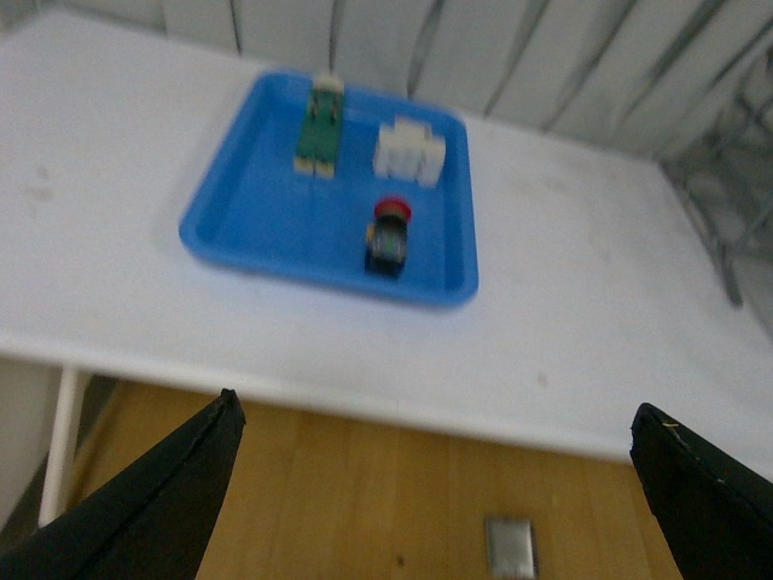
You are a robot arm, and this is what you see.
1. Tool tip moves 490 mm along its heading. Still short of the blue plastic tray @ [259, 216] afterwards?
no
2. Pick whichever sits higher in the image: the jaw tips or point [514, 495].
the jaw tips
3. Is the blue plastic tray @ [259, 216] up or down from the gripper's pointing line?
down
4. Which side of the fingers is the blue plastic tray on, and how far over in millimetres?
left 133 mm
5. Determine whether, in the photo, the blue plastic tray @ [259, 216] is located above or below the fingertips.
above
